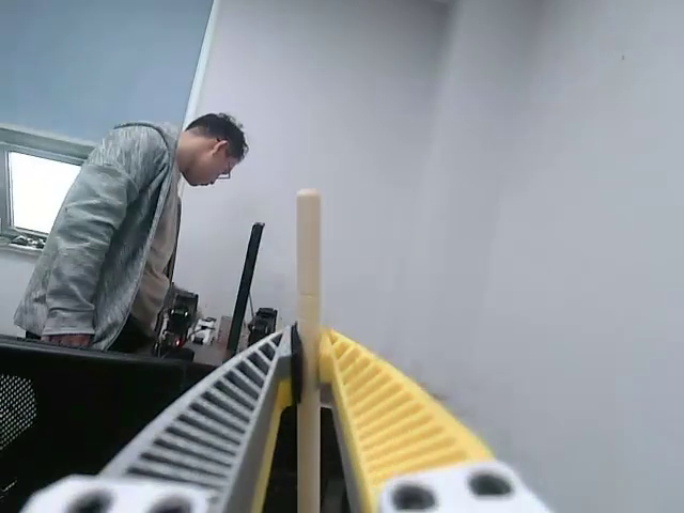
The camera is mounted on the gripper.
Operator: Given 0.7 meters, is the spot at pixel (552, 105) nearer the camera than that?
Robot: no
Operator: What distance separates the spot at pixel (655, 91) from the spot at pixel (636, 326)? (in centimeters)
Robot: 45.9
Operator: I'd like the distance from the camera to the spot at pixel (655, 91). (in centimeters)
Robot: 94.6
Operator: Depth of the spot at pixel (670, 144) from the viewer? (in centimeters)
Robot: 88.8
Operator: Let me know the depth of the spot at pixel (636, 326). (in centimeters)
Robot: 88.2
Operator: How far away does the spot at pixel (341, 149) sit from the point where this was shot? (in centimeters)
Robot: 179.7
